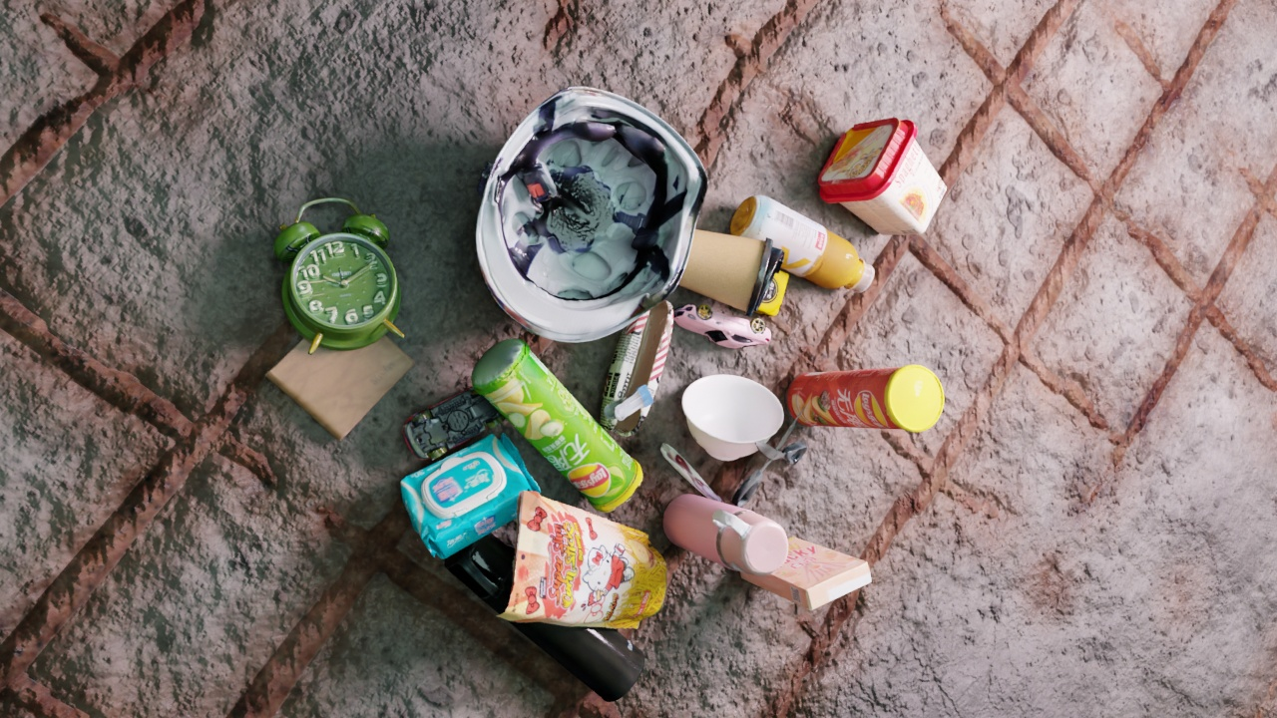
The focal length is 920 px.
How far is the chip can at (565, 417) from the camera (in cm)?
97.9
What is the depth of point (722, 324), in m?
1.07
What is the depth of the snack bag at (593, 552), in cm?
96.9
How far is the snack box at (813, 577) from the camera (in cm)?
106.3
